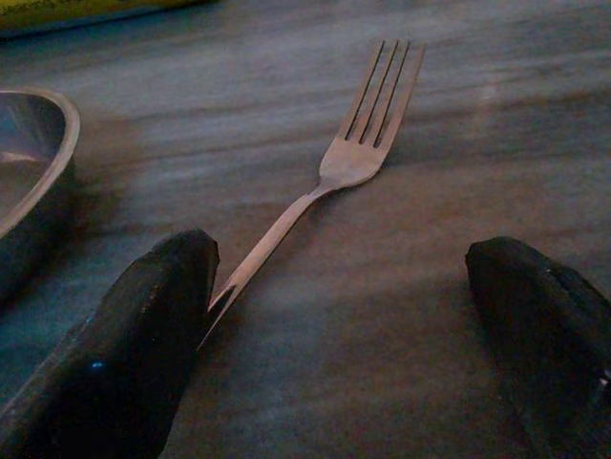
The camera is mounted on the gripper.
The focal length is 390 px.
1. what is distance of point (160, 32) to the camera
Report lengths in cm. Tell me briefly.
Close to 25.9 cm.
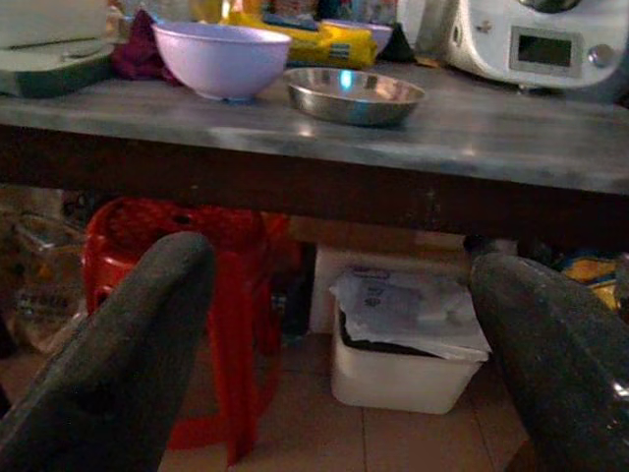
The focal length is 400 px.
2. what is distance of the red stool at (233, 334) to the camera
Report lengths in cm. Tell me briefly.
Close to 65.6 cm.
